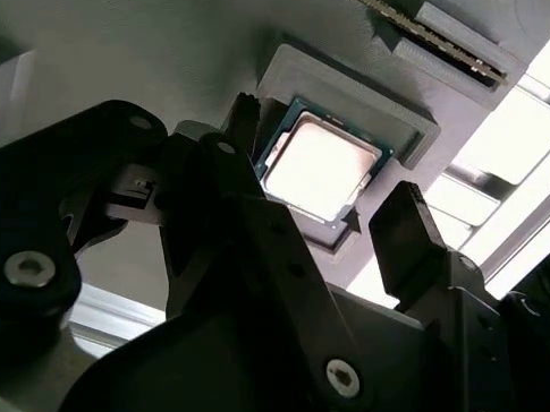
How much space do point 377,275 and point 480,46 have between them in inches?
4.44

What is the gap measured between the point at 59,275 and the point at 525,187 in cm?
17.0

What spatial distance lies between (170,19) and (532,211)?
0.156 metres

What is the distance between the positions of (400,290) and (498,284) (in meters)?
0.102

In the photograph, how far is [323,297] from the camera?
3.09 inches

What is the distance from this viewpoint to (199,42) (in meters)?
0.139

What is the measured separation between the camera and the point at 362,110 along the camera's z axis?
14.0 cm

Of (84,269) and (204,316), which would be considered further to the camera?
(84,269)

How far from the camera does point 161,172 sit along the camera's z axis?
104 mm

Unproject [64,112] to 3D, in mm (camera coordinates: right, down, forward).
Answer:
(-72, -32, 154)

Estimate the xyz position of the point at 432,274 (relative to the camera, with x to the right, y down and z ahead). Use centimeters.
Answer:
(4.1, 1.8, 11.7)

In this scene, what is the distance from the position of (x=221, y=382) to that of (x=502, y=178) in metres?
0.148

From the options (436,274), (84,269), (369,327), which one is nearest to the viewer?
(369,327)

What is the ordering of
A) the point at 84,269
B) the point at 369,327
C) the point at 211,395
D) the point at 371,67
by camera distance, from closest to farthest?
the point at 211,395, the point at 369,327, the point at 371,67, the point at 84,269

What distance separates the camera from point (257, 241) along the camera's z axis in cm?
8.4

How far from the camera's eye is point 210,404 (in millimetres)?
62

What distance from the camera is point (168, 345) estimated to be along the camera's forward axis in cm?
6.6

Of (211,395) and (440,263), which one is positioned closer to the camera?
(211,395)

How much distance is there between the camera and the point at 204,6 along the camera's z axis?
132 millimetres

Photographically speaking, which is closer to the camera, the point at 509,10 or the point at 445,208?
the point at 509,10

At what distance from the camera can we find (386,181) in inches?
6.45

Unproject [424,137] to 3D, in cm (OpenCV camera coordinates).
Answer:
(4.8, -2.2, 14.2)

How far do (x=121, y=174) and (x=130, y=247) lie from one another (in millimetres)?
96
